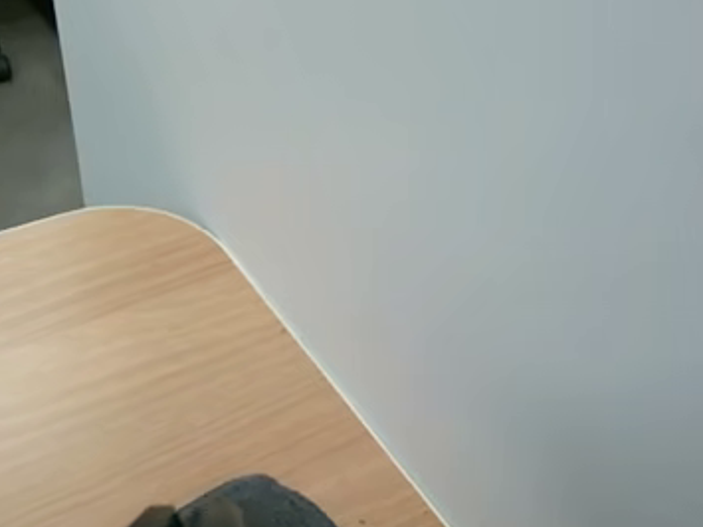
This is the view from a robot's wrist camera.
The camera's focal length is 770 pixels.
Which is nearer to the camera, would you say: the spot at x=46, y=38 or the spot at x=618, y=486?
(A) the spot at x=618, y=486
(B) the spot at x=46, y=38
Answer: (A)
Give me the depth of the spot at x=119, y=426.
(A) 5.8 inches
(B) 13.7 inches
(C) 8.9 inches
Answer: (C)
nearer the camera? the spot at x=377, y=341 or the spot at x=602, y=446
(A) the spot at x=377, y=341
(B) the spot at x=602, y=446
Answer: (B)
